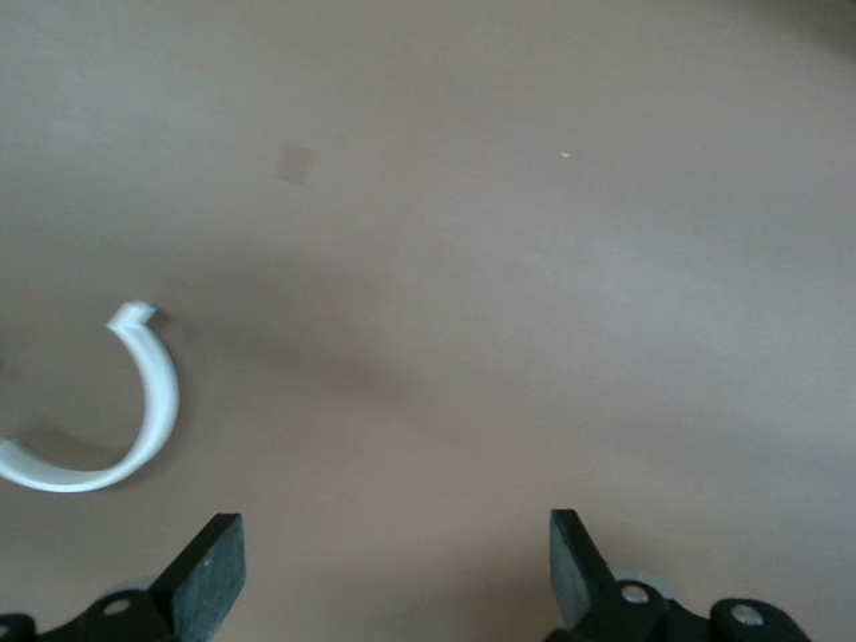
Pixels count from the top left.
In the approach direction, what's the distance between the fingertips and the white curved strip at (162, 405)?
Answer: ~25.7 centimetres
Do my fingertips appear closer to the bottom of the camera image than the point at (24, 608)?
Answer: no
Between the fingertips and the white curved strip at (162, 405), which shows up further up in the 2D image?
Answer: the white curved strip at (162, 405)
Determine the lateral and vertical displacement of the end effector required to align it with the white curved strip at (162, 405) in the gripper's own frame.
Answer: left by 21.2 centimetres, down by 2.6 centimetres
